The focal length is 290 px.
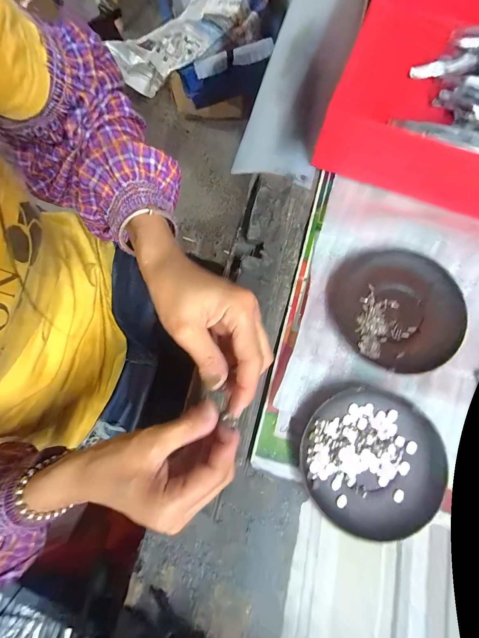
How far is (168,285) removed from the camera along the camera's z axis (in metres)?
0.20

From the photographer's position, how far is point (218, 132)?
1.05m

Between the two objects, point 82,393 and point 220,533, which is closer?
point 220,533

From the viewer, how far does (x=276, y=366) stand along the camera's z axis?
271 millimetres

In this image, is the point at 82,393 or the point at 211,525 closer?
the point at 211,525

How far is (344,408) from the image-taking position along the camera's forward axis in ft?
0.83

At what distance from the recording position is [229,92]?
819mm

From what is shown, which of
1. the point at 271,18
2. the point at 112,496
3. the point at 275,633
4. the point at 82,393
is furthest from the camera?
the point at 271,18

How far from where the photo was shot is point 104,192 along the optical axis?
24.3 centimetres

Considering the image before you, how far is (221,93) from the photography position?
82.9cm

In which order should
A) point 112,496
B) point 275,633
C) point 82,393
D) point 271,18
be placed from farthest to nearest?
point 271,18, point 82,393, point 275,633, point 112,496

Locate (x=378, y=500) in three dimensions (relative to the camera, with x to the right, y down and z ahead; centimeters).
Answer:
(11.6, 15.2, 24.1)

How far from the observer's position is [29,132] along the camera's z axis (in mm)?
257

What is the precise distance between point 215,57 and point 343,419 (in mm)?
920

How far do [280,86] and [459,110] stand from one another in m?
0.21

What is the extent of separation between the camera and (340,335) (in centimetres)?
27.3

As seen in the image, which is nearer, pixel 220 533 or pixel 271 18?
pixel 220 533

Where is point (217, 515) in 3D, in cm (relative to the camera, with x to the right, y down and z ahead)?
(-1.9, 17.1, 24.9)

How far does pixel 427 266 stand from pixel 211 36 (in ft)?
2.80

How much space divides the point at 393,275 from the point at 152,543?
32.8 centimetres

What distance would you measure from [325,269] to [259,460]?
0.640 ft

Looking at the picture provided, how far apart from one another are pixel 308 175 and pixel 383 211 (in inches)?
3.53

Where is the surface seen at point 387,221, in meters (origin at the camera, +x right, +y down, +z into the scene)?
(0.152, -0.100, 0.295)
